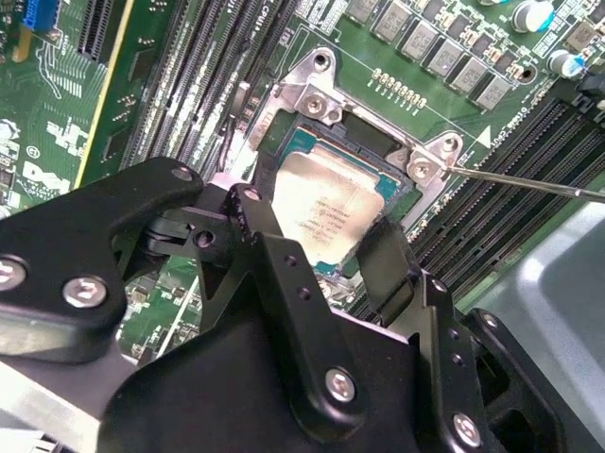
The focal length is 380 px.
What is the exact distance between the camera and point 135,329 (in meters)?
0.204

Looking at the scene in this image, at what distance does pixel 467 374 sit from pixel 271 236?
2.13 inches

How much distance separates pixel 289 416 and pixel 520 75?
0.131 metres

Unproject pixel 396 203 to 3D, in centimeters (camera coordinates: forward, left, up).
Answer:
(15.2, -3.9, 0.9)

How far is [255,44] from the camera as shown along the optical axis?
0.126 meters

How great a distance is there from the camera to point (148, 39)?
0.113 meters

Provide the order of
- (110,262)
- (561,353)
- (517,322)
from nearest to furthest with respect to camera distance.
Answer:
1. (110,262)
2. (561,353)
3. (517,322)

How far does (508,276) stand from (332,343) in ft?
0.441

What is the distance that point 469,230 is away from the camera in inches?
6.25

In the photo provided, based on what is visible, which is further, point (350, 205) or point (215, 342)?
point (350, 205)

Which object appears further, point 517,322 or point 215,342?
point 517,322

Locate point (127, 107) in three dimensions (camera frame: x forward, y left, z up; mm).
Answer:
(124, 58, 39)

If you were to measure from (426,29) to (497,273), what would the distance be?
4.37 inches

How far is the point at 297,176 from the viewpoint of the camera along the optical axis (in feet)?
0.461

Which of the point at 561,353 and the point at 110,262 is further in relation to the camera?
the point at 561,353

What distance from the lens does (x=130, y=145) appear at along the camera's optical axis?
5.67 inches

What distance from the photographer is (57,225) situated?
0.227 ft

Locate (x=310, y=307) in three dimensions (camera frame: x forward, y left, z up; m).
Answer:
(0.075, -0.002, -0.017)

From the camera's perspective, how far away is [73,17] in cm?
12.5

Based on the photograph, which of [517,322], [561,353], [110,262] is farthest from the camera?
[517,322]

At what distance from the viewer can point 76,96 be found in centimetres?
13.9

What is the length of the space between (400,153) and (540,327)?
8.9 cm

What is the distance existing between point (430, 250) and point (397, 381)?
0.317 ft
